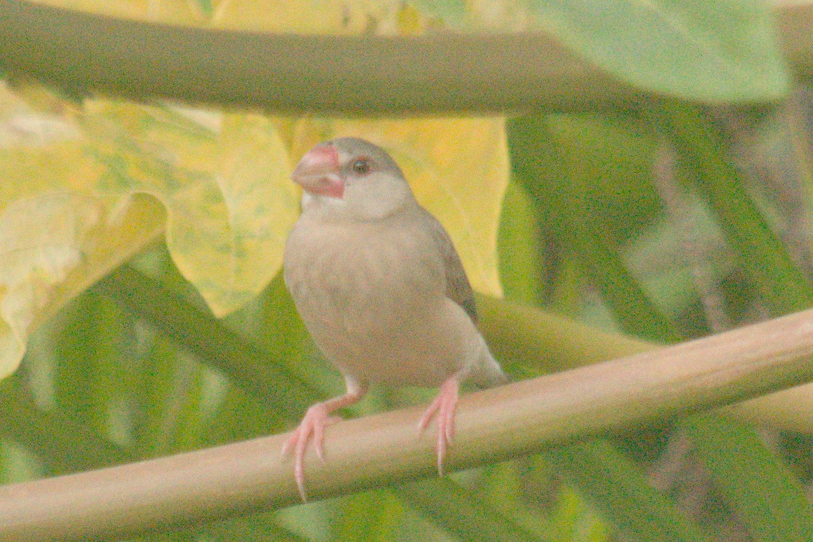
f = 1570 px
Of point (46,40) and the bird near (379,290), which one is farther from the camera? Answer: bird near (379,290)
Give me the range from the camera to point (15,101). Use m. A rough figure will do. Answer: 0.33
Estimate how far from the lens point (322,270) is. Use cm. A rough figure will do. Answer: 37
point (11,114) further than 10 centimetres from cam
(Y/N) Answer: Y.
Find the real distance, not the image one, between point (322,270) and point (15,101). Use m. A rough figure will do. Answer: 0.08
